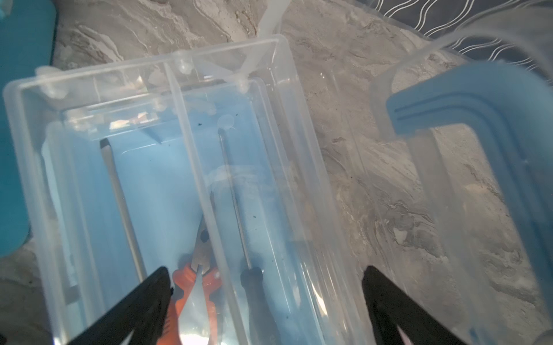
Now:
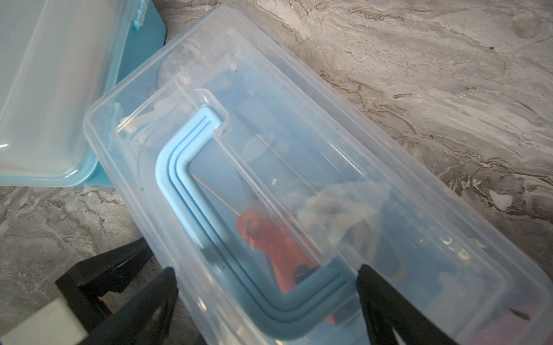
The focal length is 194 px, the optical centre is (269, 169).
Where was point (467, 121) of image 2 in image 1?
[384, 167]
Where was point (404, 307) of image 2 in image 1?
on the gripper
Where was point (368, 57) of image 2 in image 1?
[313, 97]
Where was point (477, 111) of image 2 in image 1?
[390, 159]
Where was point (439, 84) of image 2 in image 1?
[367, 131]
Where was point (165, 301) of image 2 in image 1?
on the gripper
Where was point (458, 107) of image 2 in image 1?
[379, 154]
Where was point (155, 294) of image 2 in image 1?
on the gripper
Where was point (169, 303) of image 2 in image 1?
on the gripper
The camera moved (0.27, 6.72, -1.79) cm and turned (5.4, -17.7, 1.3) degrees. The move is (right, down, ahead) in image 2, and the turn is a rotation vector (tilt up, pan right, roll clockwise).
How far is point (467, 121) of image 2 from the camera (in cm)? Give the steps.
Match in image 1: (384, 167)
Lens distortion: small
Without the rotation = (384, 167) rotated by (-5.4, 17.7, -1.3) degrees = (488, 183)
Shift in y = 183 - 121 = 62 px
Pixels from centre = 183 - 169 = 14 px
Depth = (focal length * move down - pixels from centre * move ahead) / shift = (194 * 6.72 - 14 * (-1.79)) / 62 = (1303.68 - (-25.06)) / 62 = 1328.74 / 62 = 21.4 cm
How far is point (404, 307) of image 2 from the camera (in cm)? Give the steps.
Match in image 1: it moves with the camera, so can't triangulate
Depth ≈ 6.9 cm
